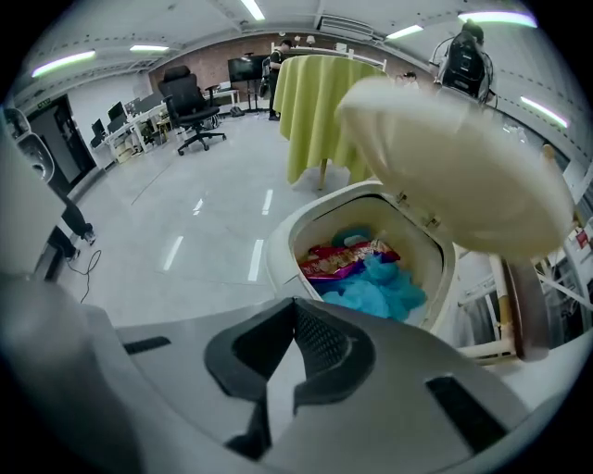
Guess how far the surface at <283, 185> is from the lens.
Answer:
roughly 898 millimetres
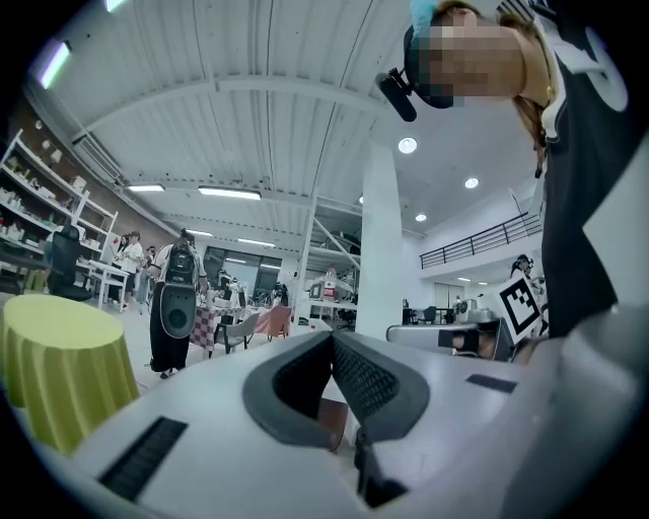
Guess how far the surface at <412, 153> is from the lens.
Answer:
roughly 3762 millimetres
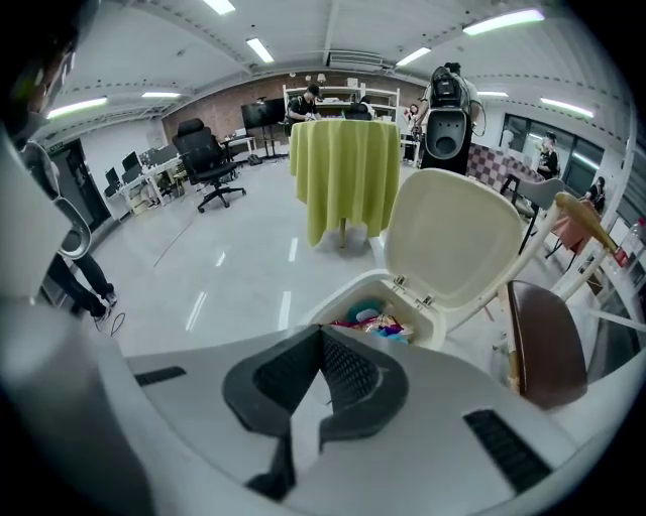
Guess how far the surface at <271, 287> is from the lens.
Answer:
roughly 777 millimetres
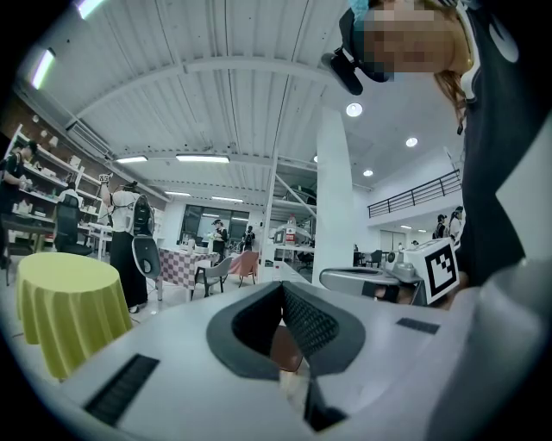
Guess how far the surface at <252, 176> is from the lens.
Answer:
roughly 3686 millimetres
